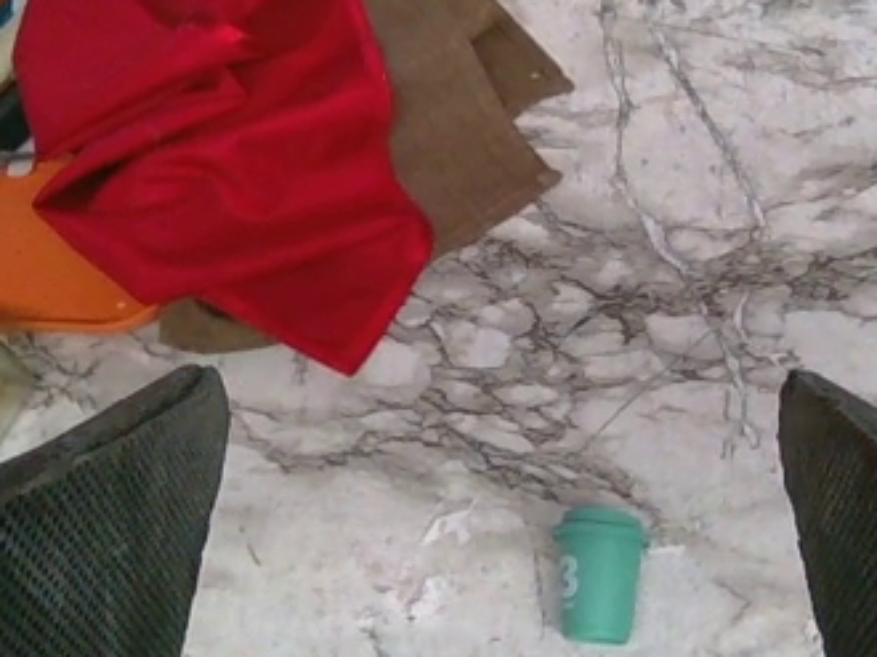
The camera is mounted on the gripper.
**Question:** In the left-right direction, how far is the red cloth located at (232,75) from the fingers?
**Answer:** 0.129 meters left

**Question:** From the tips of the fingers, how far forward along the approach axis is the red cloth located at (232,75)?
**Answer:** 0.315 meters

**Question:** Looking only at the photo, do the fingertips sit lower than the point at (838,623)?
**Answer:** no

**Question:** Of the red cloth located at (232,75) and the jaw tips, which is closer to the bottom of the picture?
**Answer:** the jaw tips

